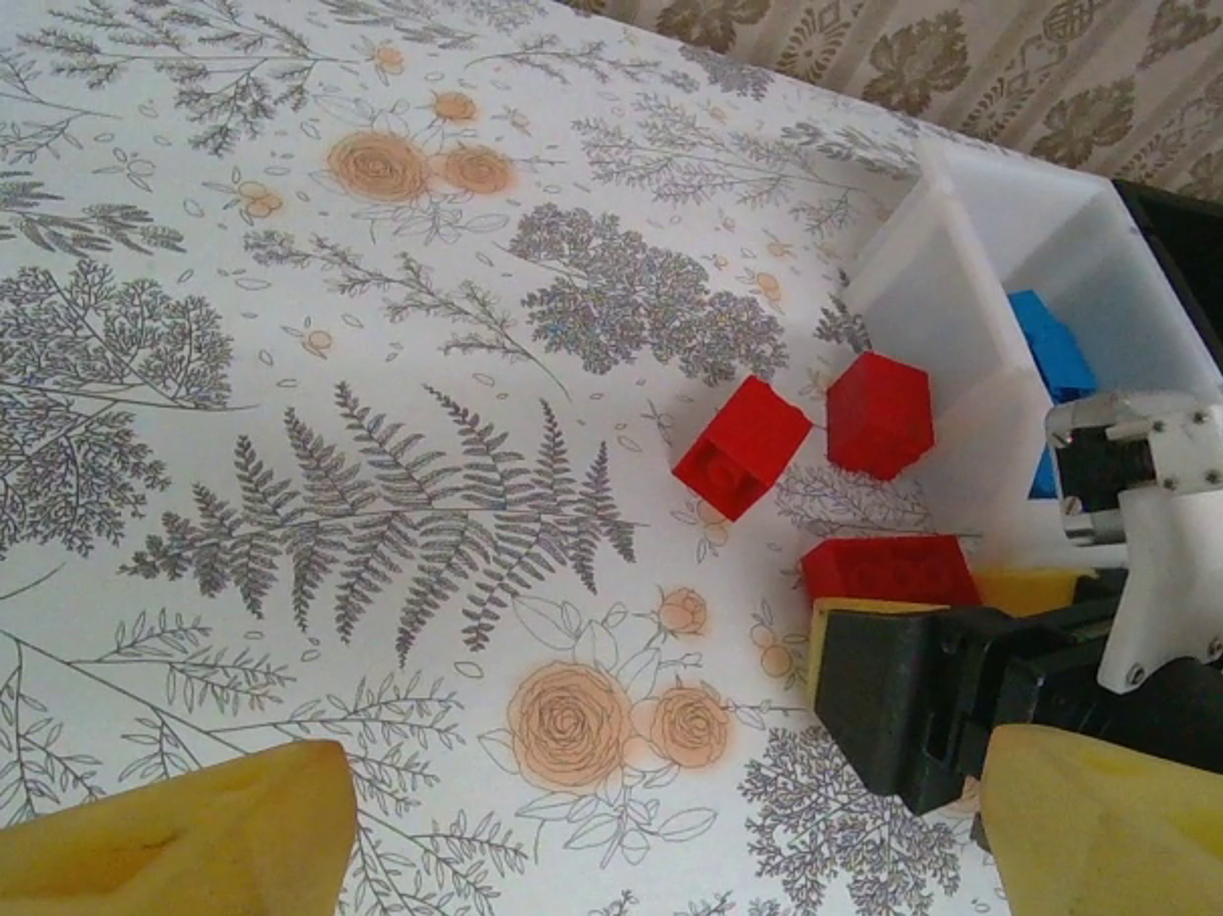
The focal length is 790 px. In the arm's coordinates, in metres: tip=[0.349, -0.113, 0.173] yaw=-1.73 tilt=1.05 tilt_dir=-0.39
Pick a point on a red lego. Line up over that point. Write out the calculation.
Red lego: at (741, 452)
Where the gripper would land: (462, 883)
Error right in the picture ≈ 0.077 m
Error up in the picture ≈ 0.138 m
Picture right, in the arm's axes = (cos(yaw), sin(yaw)) = (cos(-1.73), sin(-1.73)) = (-0.159, -0.987)
Picture up, in the arm's axes = (-sin(yaw), cos(yaw)) = (0.987, -0.159)
Move = error right * picture right + error up * picture up = 0.077 * (-0.159, -0.987) + 0.138 * (0.987, -0.159) = (0.124, -0.098) m
Target = tip + move = (0.349, -0.113) + (0.124, -0.098) = (0.473, -0.211) m
Length of the move = sqrt(0.124^2 + (-0.098)^2) = 0.158 m
Already lined up (within 0.02 m)? 0.158 >= 0.02, so no
